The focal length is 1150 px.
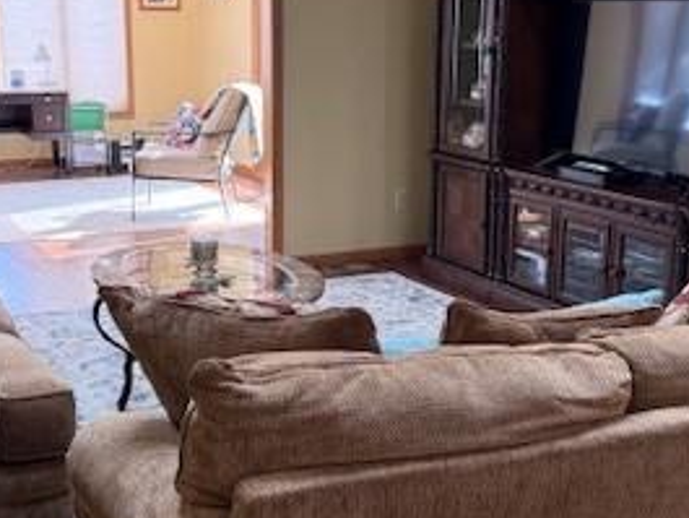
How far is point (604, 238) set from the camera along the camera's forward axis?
490 cm

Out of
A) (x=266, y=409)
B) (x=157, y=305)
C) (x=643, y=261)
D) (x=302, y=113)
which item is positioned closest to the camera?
(x=266, y=409)

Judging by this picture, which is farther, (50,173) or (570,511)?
(50,173)

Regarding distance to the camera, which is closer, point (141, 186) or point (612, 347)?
point (612, 347)

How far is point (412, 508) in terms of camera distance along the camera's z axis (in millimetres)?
1757

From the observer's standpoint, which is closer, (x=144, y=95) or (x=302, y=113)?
(x=302, y=113)

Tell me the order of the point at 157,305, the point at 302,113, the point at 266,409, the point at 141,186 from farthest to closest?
the point at 141,186 → the point at 302,113 → the point at 157,305 → the point at 266,409

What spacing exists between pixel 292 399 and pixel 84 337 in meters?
3.31

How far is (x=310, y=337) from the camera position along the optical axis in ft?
6.51

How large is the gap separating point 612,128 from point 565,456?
352 centimetres

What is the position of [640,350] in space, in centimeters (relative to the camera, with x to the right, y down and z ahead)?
(51, 16, 203)

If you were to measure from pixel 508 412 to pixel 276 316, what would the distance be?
44cm

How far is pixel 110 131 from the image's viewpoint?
33.4ft

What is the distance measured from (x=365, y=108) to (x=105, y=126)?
14.1 feet

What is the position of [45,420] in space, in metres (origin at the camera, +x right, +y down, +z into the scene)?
(-0.72, 0.39, 2.71)

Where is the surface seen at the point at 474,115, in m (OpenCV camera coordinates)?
(0.64, -0.71, 5.80)

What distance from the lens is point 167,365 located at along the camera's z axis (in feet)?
6.58

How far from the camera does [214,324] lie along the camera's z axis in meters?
1.96

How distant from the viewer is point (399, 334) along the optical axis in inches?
196

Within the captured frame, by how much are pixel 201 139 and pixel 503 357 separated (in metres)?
6.44

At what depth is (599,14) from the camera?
5239mm

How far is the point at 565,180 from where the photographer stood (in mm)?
5135

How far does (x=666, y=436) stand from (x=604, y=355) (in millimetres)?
165
